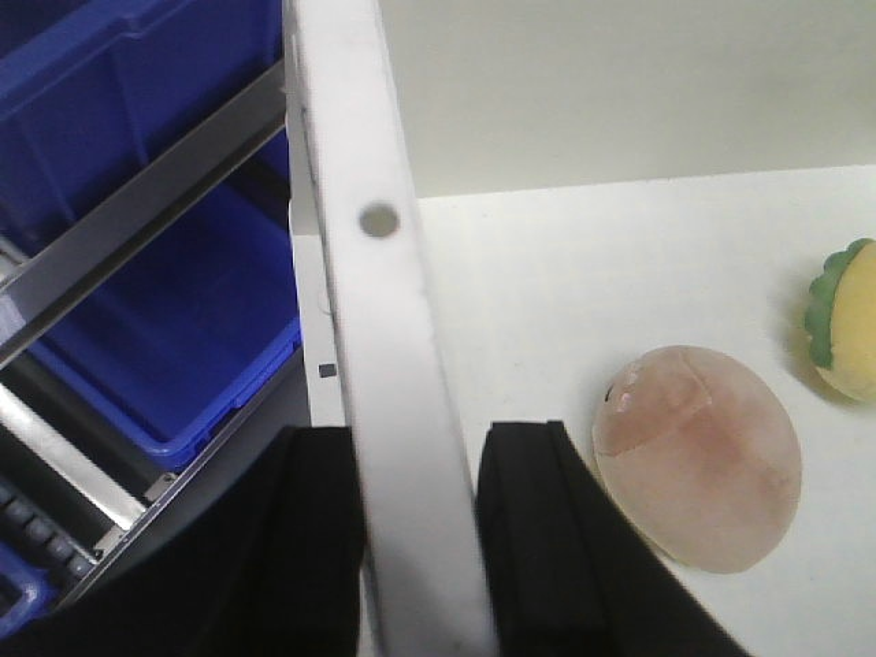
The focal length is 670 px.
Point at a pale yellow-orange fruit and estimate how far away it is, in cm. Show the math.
Position in the image: (694, 441)
Opposite edges: (619, 373), (782, 536)
Size in pixels = sqrt((782 - 619)^2 + (536 - 373)^2) = 231 px
True size ≈ 9.2 cm
Distance from the camera = focal length * true size / size in pixels = 670 * 9.2 / 231 = 26.7 cm
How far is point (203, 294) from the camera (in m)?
1.075
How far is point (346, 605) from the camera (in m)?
0.070
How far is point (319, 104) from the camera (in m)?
0.101
